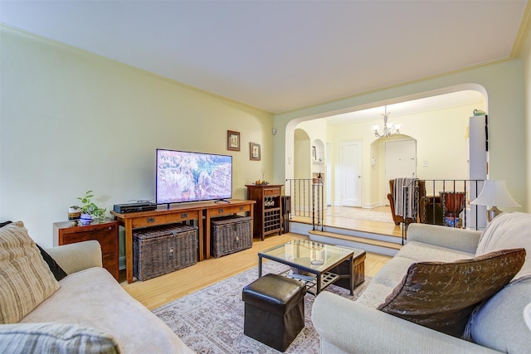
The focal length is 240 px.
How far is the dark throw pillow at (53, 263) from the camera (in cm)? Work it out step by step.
Opposite edges: (36, 244), (65, 277)
Physical size ≈ 29.4 cm
Size in the image = √((65 - 36)² + (277 - 244)²) = 44 px
Distance = focal length × physical size / size in the image = 240 × 29.4 / 44 = 160.4 cm
